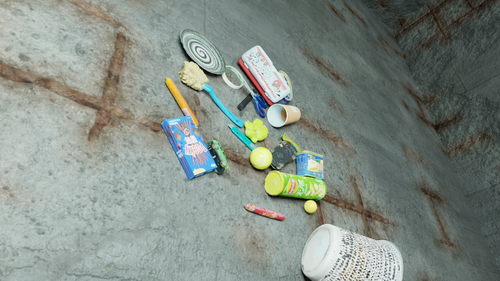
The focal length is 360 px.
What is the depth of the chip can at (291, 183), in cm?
108.5
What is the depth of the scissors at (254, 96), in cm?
118.5
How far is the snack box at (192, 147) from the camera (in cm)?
89.7
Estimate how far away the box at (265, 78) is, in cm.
123.3
